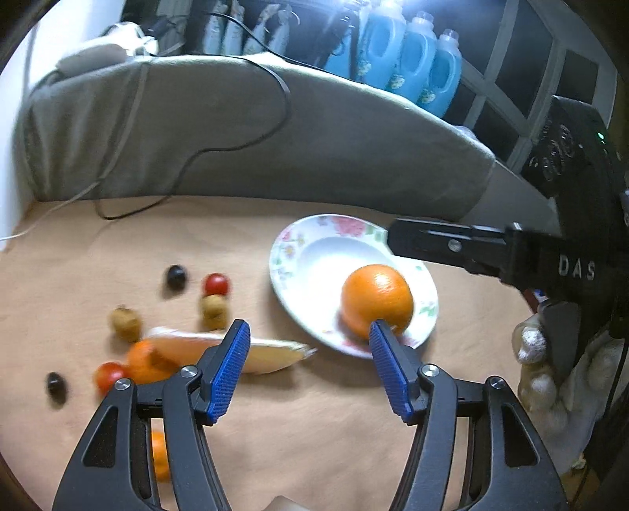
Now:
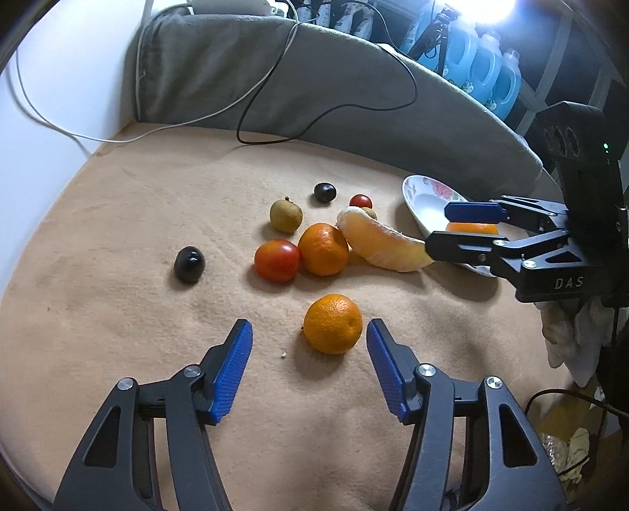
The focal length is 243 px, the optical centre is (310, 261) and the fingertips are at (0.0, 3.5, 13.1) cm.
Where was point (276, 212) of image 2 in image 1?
[113, 325]
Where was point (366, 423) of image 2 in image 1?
out of view
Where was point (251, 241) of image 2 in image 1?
[102, 353]
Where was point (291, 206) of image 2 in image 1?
[123, 318]
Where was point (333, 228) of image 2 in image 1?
[151, 350]
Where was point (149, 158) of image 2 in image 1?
[36, 255]
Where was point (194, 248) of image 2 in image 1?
[53, 375]
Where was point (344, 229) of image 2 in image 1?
[161, 351]
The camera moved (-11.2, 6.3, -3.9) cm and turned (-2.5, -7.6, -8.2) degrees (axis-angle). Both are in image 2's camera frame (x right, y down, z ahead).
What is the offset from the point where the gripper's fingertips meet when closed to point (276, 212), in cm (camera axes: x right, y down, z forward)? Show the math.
In image 1: (113, 325)
Lens distortion: too large to triangulate
Depth by eye ≈ 19.7 cm
Right of the camera = (x - centre x) · depth / focal length = (276 - 310) · 19.7 / 243 = -2.8 cm
Down from the camera = (y - centre y) · depth / focal length = (212 - 261) · 19.7 / 243 = -4.0 cm
Offset = (right, down, depth) - fingertips = (-2.8, -4.0, 19.7) - (0.0, 3.5, 13.1) = (-2.8, -7.5, 6.6) cm
If I closed now, would that point be between the fingertips? no
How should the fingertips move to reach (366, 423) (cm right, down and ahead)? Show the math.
In image 1: out of view, so can't triangulate
Depth by eye ≈ 12.0 cm
Right of the camera ≈ 3.4 cm
Down from the camera ≈ 9.8 cm
Offset = (right, down, depth) - fingertips = (3.4, 9.8, 12.0) - (0.0, 3.5, 13.1) = (3.4, 6.3, -1.1) cm
If I closed now, would that point be between the fingertips? no
